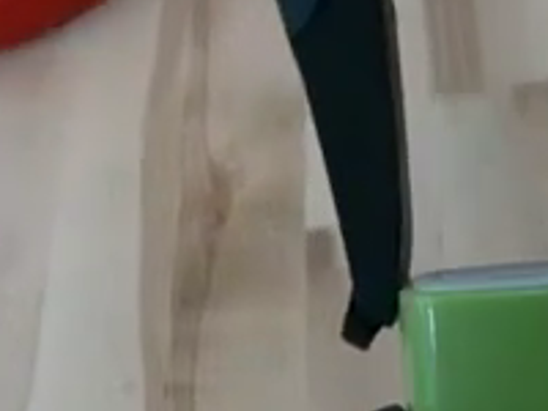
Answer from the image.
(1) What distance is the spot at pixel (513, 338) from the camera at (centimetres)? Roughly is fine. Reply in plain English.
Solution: Seen from the camera, the spot at pixel (513, 338) lies at a depth of 9cm.
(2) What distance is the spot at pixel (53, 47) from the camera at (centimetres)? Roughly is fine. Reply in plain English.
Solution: Seen from the camera, the spot at pixel (53, 47) lies at a depth of 37cm.
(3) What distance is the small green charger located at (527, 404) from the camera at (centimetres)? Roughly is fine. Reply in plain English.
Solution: Seen from the camera, the small green charger located at (527, 404) lies at a depth of 9cm.
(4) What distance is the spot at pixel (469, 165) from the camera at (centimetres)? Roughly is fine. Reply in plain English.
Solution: Seen from the camera, the spot at pixel (469, 165) lies at a depth of 28cm.
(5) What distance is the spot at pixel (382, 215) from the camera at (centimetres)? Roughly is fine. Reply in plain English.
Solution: Seen from the camera, the spot at pixel (382, 215) lies at a depth of 10cm.
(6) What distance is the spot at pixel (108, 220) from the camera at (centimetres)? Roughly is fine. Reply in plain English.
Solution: Seen from the camera, the spot at pixel (108, 220) lies at a depth of 32cm.
